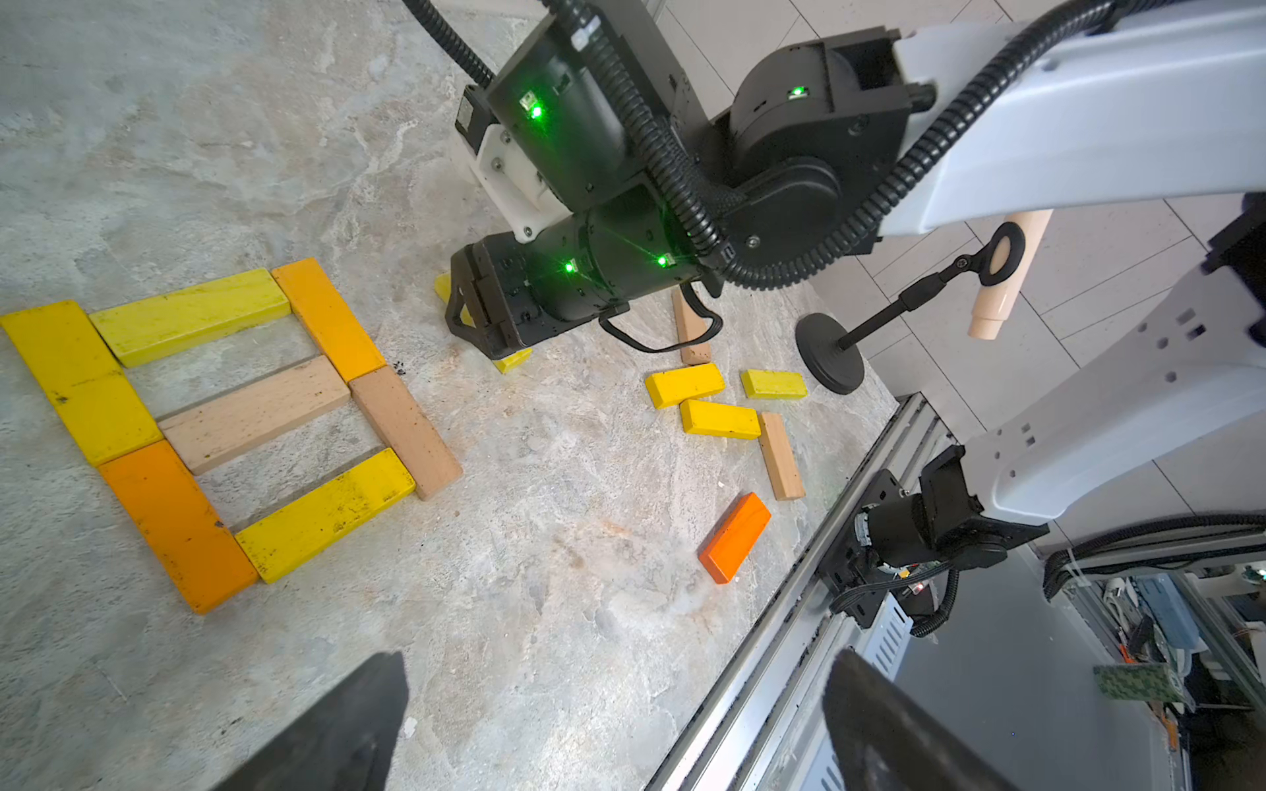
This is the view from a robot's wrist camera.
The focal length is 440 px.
[request] Please report the distance between the lens and the yellow block located at (151, 327). Give it in centimeters. Leave out the unit.
[reply] 25.2
[request] Can I get the width of the yellow bar located at (297, 531) in centimeters? Leave out the unit.
[reply] 3.0
[request] How far should the jaws open to grab the yellow block located at (151, 327) in centimeters? Leave out the unit.
[reply] 3.4
[request] Longest visible extent of the orange block located at (200, 553) in centimeters? Leave out the unit.
[reply] 8.7
[request] How far does the camera sit from the orange block located at (200, 553) in centimeters? Leave out the unit.
[reply] 22.5
